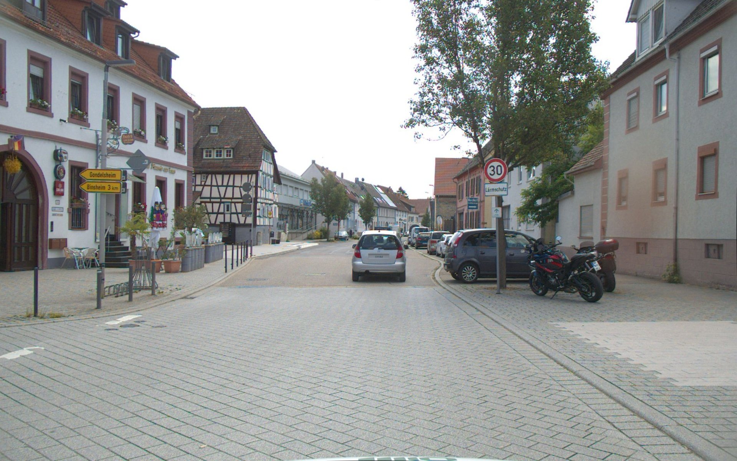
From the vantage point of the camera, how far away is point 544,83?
14346mm

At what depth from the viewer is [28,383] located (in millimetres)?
6182

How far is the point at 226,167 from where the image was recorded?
56614 millimetres

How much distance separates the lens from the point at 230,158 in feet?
188

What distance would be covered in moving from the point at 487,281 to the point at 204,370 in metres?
13.8

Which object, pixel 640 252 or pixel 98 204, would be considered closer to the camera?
pixel 640 252

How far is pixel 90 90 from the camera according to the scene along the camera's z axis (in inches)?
957

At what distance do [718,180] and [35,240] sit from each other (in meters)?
21.8

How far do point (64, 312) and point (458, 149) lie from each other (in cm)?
1079

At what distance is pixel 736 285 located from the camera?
624 inches

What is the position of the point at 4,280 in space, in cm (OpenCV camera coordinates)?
(-1079, 149, 1804)

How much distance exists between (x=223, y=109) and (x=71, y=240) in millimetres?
39459

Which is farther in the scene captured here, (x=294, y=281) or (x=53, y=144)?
(x=53, y=144)

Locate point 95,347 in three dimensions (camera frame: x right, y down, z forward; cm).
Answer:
(-369, 152, 819)

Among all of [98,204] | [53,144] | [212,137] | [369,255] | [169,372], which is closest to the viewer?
[169,372]

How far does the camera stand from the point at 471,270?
62.9 ft

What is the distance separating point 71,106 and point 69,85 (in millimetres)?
1181

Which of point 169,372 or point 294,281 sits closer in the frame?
point 169,372

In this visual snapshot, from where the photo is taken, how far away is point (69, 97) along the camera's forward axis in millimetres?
23028

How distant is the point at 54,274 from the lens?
20067mm

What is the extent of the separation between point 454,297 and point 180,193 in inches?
864

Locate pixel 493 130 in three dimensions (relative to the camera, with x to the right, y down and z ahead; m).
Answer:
(3.12, -2.39, 16.21)

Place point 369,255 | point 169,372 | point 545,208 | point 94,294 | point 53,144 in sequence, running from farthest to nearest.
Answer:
point 545,208, point 53,144, point 369,255, point 94,294, point 169,372
